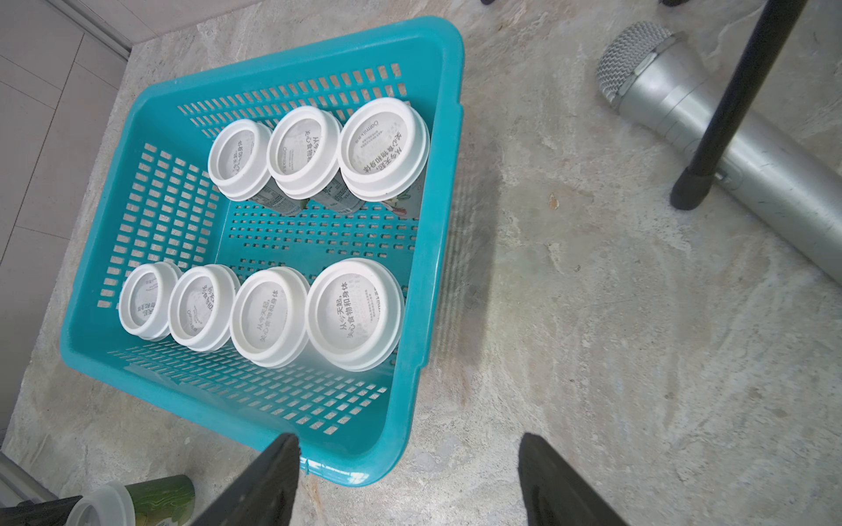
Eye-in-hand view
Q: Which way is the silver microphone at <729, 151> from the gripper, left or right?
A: right
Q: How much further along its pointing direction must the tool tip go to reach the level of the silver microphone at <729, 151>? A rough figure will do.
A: about 5 inches
